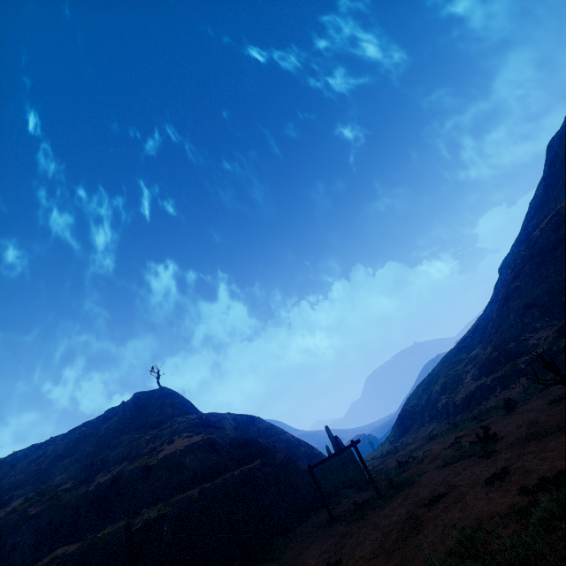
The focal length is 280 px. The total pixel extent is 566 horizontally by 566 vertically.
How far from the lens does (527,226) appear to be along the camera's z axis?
36938 mm

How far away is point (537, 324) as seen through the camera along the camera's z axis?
2269cm

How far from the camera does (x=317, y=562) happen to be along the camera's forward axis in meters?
7.93

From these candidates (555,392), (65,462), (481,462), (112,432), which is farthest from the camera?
(112,432)

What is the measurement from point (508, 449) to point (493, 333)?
81.5ft

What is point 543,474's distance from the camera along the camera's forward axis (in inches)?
223

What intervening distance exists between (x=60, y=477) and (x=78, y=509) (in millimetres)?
12130

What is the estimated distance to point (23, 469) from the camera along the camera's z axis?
31.0m

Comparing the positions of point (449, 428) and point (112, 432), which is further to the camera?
point (112, 432)

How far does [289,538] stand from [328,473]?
3.39 metres

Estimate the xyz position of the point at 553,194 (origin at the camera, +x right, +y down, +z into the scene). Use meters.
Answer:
(31.62, -10.40, 33.12)

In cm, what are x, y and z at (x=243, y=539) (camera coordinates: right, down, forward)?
(-169, 1101, 1212)

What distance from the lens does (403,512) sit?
8.14 m

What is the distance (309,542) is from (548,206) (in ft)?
138

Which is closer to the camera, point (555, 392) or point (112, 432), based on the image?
point (555, 392)

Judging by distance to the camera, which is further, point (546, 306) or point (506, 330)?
point (506, 330)

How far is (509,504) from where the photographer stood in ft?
17.0

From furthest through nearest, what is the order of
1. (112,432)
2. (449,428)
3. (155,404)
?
(155,404), (112,432), (449,428)

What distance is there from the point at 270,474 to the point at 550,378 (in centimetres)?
1727

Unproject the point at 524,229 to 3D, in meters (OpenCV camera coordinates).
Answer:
(32.45, -7.18, 37.97)

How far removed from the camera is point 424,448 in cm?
1938

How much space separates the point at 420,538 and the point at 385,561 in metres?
0.87

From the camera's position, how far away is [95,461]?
25.5 m
